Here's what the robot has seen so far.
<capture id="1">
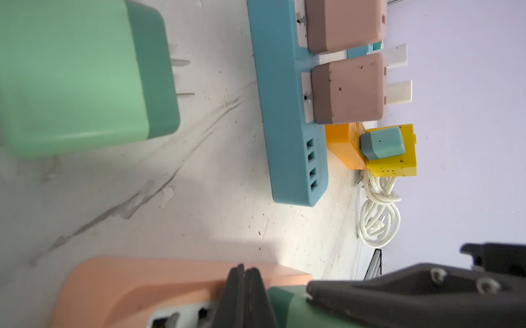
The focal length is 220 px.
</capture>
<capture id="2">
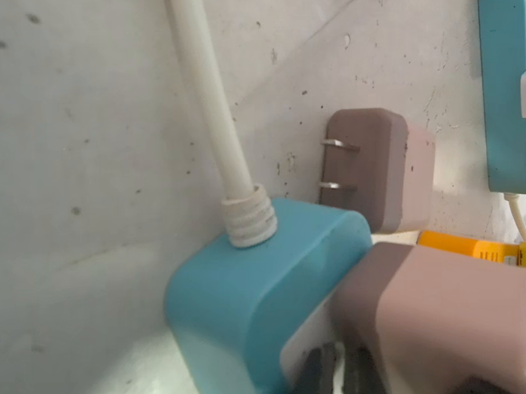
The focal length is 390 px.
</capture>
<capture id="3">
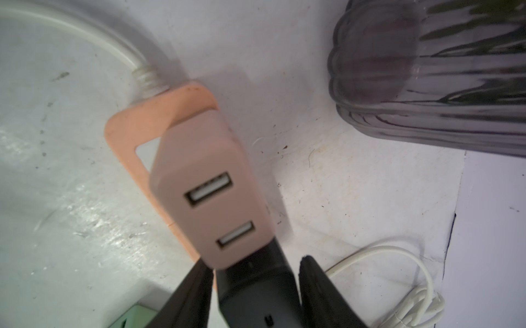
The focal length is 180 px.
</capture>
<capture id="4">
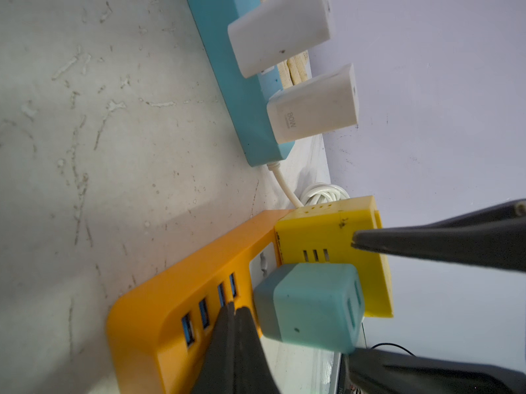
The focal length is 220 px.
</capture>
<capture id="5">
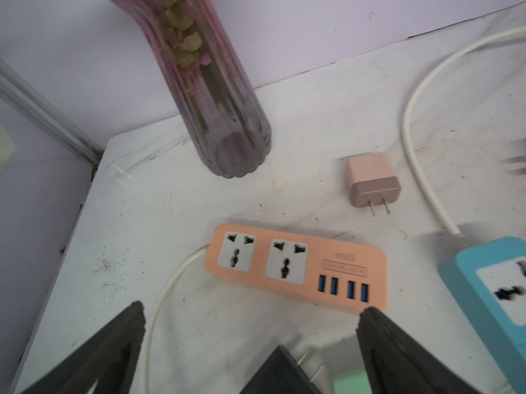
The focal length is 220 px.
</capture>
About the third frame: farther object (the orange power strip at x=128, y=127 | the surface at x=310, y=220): the surface at x=310, y=220
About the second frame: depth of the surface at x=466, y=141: 25.2cm
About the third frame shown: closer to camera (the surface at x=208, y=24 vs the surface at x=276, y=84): the surface at x=208, y=24
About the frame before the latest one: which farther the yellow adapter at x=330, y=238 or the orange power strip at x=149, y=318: the yellow adapter
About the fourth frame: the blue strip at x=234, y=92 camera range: 16.5cm
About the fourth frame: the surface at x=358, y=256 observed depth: 13.1cm
